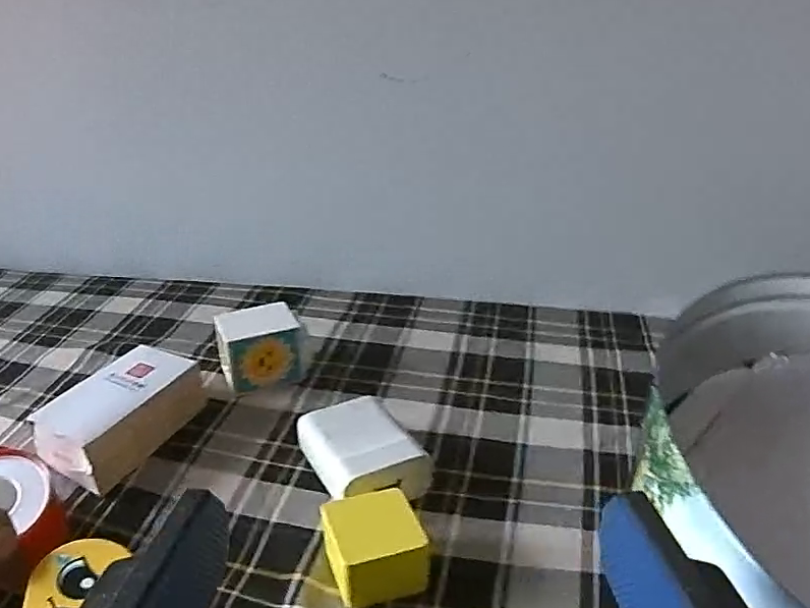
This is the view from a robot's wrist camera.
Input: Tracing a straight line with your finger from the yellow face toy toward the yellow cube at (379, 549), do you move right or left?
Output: right
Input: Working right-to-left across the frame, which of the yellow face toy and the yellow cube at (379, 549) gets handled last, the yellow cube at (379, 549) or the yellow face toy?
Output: the yellow face toy
